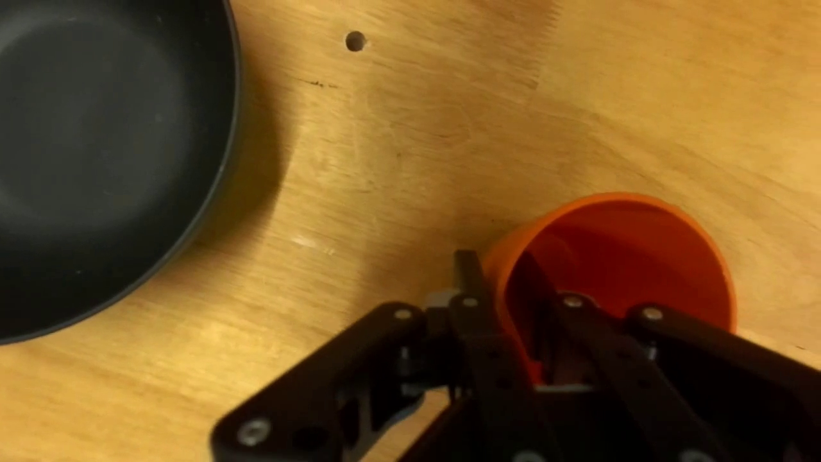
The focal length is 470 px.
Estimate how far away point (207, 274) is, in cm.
22.4
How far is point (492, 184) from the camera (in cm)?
23.3
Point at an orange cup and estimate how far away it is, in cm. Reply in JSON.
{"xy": [619, 249], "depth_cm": 19.6}
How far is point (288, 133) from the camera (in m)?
0.226
